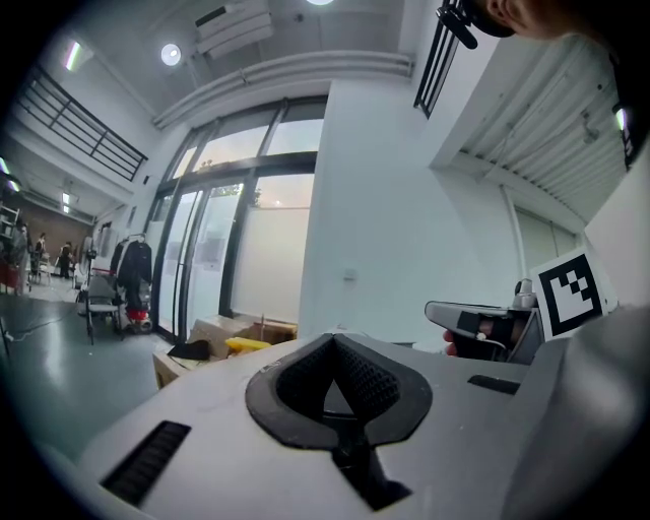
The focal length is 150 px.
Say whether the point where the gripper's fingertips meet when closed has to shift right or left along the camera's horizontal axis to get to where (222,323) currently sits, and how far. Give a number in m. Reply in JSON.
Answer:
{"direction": "left", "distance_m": 0.955}

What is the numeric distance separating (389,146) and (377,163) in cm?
31.0

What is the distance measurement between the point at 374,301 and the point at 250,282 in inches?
51.36

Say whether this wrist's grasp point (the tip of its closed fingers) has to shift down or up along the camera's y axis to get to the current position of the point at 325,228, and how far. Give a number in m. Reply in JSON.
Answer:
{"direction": "up", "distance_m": 0.295}

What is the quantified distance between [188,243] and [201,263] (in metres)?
0.45

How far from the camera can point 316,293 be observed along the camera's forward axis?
1183mm

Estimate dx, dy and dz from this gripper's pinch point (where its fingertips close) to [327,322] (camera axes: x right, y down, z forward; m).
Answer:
(-0.025, 0.455, 1.027)

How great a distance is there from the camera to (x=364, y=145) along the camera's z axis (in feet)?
4.69

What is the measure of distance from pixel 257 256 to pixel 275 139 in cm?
193.7

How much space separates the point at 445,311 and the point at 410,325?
1150 millimetres

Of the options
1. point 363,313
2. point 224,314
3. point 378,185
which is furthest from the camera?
point 224,314

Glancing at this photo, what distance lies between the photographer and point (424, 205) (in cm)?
124.9

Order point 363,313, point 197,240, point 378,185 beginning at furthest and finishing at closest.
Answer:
point 197,240, point 378,185, point 363,313

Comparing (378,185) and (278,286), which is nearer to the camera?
(378,185)

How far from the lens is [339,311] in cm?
114.7

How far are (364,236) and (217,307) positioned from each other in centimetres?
182.8

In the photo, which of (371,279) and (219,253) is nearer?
(371,279)

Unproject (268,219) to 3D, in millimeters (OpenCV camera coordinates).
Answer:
(-721, -436, 1722)

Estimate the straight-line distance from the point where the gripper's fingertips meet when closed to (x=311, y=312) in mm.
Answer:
1111

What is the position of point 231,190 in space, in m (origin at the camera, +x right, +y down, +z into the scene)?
(-1.411, -0.950, 1.887)

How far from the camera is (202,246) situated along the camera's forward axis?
173.4 centimetres

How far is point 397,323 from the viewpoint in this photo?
1.09 m

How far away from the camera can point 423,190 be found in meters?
1.28

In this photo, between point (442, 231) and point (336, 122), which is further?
point (336, 122)

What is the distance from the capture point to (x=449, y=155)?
44.75 inches

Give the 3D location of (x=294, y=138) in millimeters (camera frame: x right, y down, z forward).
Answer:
(-556, -1838, 2020)

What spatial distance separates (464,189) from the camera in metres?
1.25
